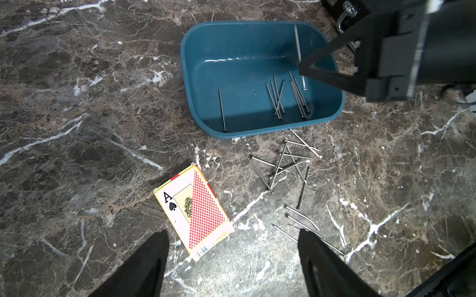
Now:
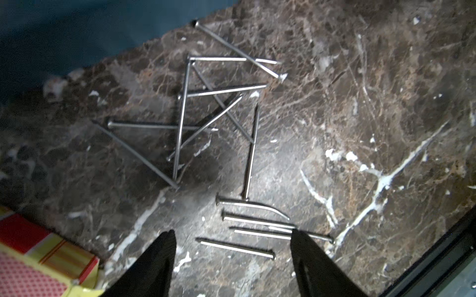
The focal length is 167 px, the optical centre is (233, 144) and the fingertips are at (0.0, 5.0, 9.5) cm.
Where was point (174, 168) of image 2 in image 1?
[272, 183]
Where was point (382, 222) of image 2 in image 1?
[374, 256]
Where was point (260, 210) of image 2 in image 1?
[305, 220]
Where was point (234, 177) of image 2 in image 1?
[294, 197]
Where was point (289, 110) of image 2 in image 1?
[322, 172]
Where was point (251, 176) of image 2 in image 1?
[302, 199]
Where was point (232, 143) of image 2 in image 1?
[295, 180]
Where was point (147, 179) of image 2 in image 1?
[257, 185]
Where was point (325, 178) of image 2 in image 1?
[339, 214]
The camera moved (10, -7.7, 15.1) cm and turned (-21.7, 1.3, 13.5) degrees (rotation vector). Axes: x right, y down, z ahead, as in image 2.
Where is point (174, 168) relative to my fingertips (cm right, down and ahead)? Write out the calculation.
In image 1: (272, 183)
Lens distortion: small
Corrected for the turn = (272, 183) rotated by (21.7, -1.3, -13.5) degrees = (268, 110)
Disparity in x = 268 − 174 = 94 px
Pixels from centre = 268 − 233 = 35 px
Depth = (focal length × move right − pixels from centre × move ahead) / disparity = (167 × 10 − 35 × 15.1) / 94 = (1670 − 528.5) / 94 = 1141.5 / 94 = 12.1 cm
Right of the camera = (x − centre x) × depth / focal length = (174 − 233) × 12.1 / 167 = -4.3 cm
Down from the camera = (y − centre y) × depth / focal length = (168 − 144) × 12.1 / 167 = 1.7 cm
Offset = (right, down, depth) − fingertips = (-4.3, 1.7, 12.1) − (0.0, 5.0, 9.5) = (-4.3, -3.3, 2.6) cm
If I closed now, would that point be between the fingertips? no
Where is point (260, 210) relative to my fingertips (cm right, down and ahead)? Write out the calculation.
In image 1: (305, 220)
Lens distortion: small
Corrected for the turn = (305, 220) rotated by (21.7, -1.3, -13.5) degrees = (303, 136)
Disparity in y = 136 − 210 = -74 px
Pixels from centre = 136 − 144 = -8 px
Depth = (focal length × move down − pixels from centre × move ahead) / disparity = (167 × (-7.7) − (-8) × 15.1) / (-74) = (-1285.9 − (-120.8)) / (-74) = -1165.1 / (-74) = 15.7 cm
Right of the camera ≈ 2.5 cm
Down from the camera ≈ 5.9 cm
Offset = (right, down, depth) − fingertips = (2.5, 5.9, 15.7) − (0.0, 5.0, 9.5) = (2.5, 0.9, 6.2) cm
If I closed now, would that point be between the fingertips? no
